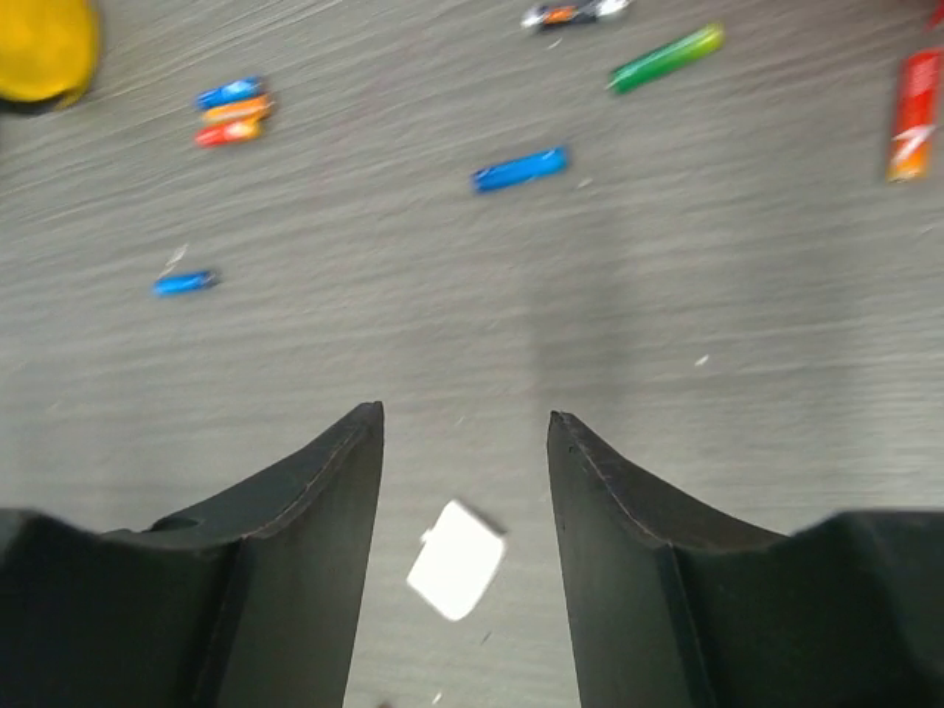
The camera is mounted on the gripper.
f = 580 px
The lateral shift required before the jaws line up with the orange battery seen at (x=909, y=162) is 15.2cm right.
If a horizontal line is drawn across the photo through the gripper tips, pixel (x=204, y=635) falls below it.
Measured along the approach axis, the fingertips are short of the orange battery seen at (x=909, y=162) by 9.5cm.
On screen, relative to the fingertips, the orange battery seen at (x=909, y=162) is higher.
